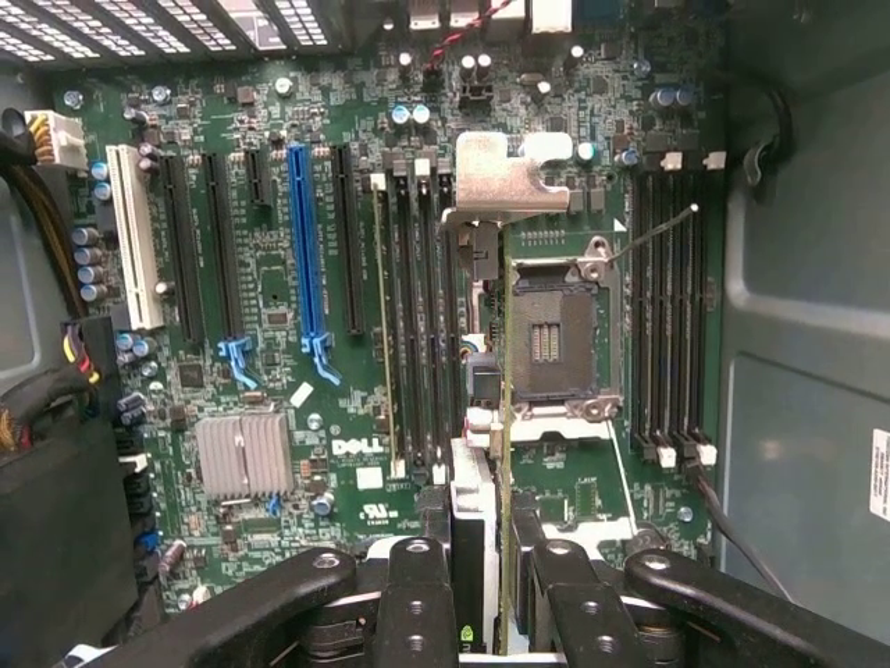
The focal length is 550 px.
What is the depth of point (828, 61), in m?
0.201
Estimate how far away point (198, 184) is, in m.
0.265
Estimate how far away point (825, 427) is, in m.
0.212
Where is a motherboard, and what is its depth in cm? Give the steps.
Position in the image: (323, 337)
Edges: (116, 336), (721, 272)
Apparent size = √((721 - 116)² + (336 - 272)²) = 608 px
Actual size ≈ 30.5 cm
Depth = focal length × actual size / apparent size = 550 × 30.5 / 608 = 27.6 cm
